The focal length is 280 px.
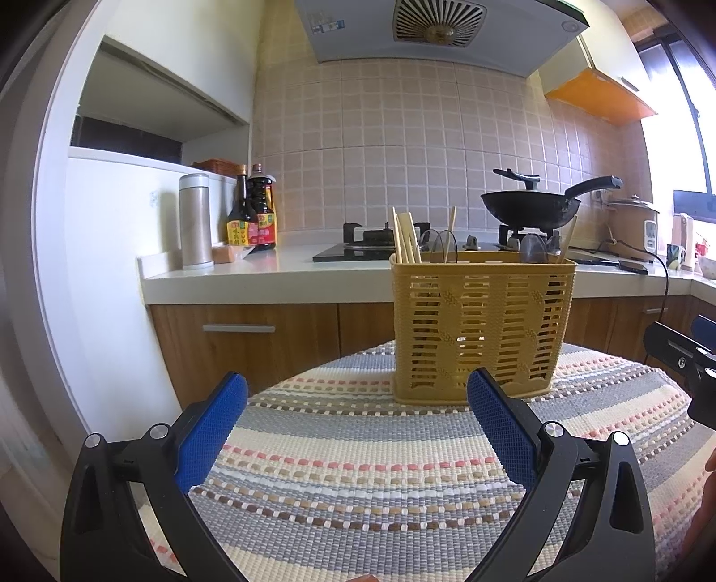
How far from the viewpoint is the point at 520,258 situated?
270mm

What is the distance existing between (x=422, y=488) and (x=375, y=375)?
6.69 inches

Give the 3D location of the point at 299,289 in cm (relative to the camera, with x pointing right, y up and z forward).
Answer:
(-8.8, 1.1, 40.6)

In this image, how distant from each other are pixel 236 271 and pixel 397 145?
0.755 meters

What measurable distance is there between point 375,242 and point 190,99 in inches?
28.05

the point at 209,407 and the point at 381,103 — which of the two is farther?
the point at 381,103

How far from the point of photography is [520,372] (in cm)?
23.8

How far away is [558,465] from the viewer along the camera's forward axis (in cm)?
4.5

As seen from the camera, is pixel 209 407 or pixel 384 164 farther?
pixel 384 164

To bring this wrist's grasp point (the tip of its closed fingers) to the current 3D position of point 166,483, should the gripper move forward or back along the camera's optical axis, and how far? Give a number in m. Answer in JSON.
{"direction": "back", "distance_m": 0.088}

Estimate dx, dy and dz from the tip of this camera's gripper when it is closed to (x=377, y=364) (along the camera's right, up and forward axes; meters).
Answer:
(0.025, -0.053, 0.220)

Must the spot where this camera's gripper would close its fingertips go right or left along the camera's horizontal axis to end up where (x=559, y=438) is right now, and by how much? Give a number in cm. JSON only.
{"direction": "right", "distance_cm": 5.7}

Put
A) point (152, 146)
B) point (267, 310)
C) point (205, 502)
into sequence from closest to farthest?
point (205, 502) → point (267, 310) → point (152, 146)

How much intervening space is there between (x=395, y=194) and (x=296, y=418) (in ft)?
2.796

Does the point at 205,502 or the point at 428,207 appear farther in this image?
the point at 428,207

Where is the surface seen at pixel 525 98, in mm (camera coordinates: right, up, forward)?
(704, 835, 765)

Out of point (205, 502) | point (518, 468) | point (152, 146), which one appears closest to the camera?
point (518, 468)

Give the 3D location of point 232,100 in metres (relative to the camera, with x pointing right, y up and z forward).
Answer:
(-0.430, 0.673, 0.691)

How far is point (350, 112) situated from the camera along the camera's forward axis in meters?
0.850

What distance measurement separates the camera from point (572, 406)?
211 millimetres

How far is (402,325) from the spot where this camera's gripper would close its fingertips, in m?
0.122

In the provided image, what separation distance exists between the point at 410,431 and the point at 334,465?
0.251 ft

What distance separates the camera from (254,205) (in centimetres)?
79.6

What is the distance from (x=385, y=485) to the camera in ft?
0.565

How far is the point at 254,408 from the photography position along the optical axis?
0.265 metres

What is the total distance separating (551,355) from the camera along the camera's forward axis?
9.10 inches

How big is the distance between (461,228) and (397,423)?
2.832 ft
